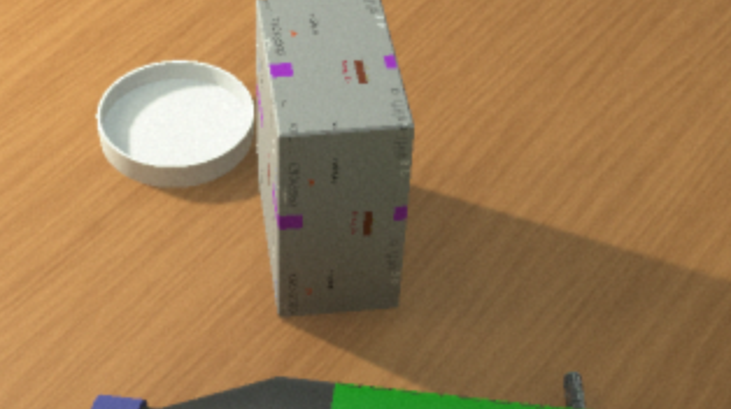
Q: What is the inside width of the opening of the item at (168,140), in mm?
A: roughly 56 mm
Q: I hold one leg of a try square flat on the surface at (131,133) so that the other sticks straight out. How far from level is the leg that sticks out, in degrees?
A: roughly 90 deg
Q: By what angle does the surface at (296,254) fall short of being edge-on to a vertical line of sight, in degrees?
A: roughly 0 deg
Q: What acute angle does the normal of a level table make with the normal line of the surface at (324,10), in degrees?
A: roughly 0 deg
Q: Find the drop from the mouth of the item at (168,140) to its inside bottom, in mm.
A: roughly 8 mm
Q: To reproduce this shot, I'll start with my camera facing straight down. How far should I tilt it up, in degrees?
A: roughly 44 deg
